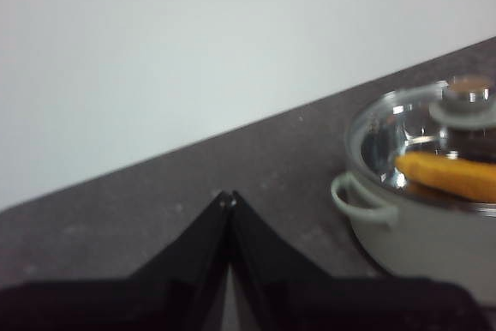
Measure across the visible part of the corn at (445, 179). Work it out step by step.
True span ≈ 3.9 cm
Edges: (443, 192), (449, 159)
Apparent span = √((449 - 443)² + (192 - 159)²) = 34 px
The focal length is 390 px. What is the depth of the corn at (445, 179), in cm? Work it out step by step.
Distance from the camera = focal length × true span / apparent span = 390 × 3.9 / 34 = 44.7 cm
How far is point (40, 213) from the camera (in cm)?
73.0
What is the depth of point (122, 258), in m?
0.58
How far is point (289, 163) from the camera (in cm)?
67.9
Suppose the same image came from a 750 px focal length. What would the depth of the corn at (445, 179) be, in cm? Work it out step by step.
Distance from the camera = focal length × true span / apparent span = 750 × 3.9 / 34 = 86.0 cm
